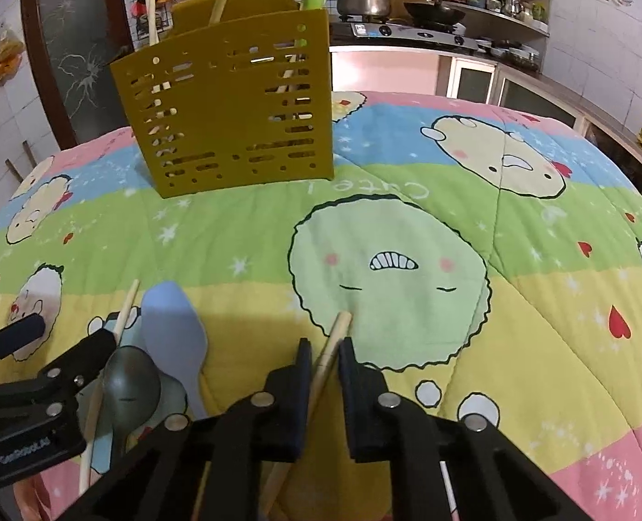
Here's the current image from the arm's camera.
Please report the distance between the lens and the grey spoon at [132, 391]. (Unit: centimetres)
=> 10.8 cm.
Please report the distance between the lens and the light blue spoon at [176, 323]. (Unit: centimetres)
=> 13.0 cm.
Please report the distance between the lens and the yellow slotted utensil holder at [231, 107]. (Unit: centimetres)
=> 16.6 cm.
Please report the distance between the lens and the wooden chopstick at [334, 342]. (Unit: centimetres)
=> 12.6 cm.
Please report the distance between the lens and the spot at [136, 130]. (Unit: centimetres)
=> 16.7 cm.
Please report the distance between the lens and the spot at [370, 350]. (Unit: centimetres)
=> 12.2 cm.
